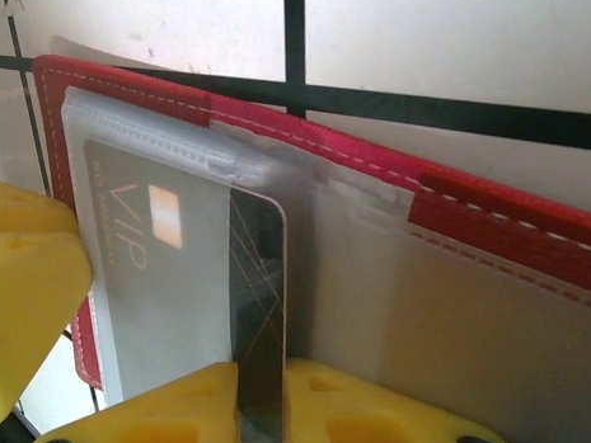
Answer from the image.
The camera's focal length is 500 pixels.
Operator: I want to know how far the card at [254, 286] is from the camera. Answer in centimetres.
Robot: 8.5
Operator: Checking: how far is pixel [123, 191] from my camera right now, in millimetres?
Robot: 101
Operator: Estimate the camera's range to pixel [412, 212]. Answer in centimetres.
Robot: 6.9
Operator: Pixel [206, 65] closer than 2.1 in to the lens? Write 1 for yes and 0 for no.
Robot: 0
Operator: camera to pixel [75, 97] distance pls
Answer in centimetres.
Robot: 10.4
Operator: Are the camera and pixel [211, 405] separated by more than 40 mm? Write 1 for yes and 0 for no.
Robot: 1
